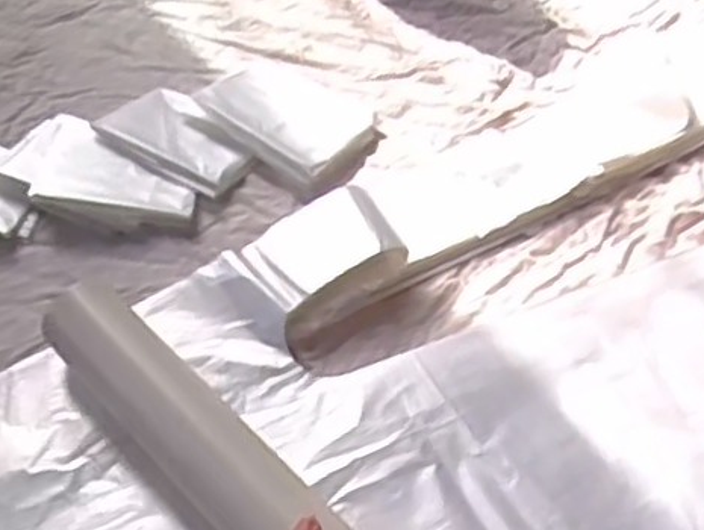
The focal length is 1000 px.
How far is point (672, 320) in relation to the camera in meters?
0.490

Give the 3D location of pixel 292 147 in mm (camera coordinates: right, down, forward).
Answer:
(-33, -65, 558)

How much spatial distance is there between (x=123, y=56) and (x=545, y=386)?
0.344 meters

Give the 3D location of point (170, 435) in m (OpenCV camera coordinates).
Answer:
(-0.078, 0.073, 0.423)

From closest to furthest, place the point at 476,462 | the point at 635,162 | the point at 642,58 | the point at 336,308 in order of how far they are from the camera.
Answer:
the point at 476,462 < the point at 336,308 < the point at 635,162 < the point at 642,58

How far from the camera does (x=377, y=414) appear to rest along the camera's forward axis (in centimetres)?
45.7

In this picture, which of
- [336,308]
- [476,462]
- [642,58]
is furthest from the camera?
[642,58]

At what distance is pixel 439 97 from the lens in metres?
0.601

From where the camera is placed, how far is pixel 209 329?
0.480 m

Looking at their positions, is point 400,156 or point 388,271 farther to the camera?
point 400,156

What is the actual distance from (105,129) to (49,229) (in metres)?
0.069

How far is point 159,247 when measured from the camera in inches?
20.85

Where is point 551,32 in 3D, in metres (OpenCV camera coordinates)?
(0.125, -0.145, 0.640)

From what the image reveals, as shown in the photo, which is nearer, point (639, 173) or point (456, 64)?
point (639, 173)

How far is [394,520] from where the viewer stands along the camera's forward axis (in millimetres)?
424

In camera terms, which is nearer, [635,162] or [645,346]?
[645,346]

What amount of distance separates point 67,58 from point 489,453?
1.222 feet

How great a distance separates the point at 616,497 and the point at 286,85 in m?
0.306

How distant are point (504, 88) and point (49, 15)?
298 mm

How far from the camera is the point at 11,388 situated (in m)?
0.468

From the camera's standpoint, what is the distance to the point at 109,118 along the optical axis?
1.877ft

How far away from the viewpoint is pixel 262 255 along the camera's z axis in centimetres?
50.3

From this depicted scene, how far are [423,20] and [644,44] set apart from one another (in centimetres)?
13.8
